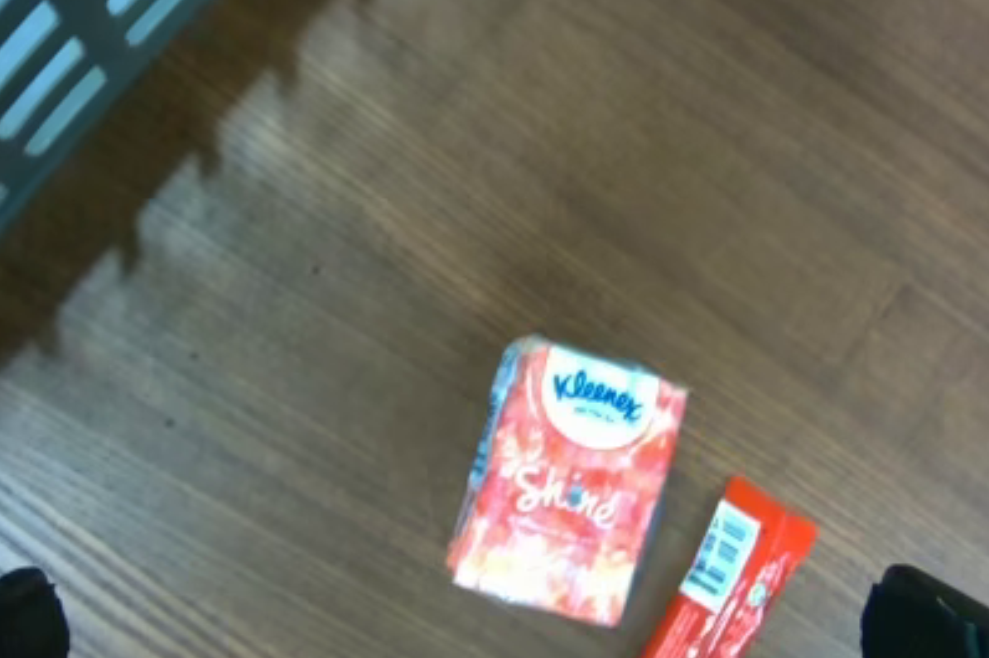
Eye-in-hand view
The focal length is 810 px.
Q: With pixel x increasing to the right, is the image centre's x minus the long red stick packet located at column 756, row 542's x-coordinate positive or negative?
A: Negative.
Q: If a tool must reach the red Kleenex tissue pack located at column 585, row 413 from the side facing the long red stick packet located at column 756, row 542, is that left or right, from the camera's view?
A: Right.
Q: After rotating the image 180 degrees, would the red Kleenex tissue pack be shown lower than the long red stick packet located at column 756, row 542?
A: Yes.
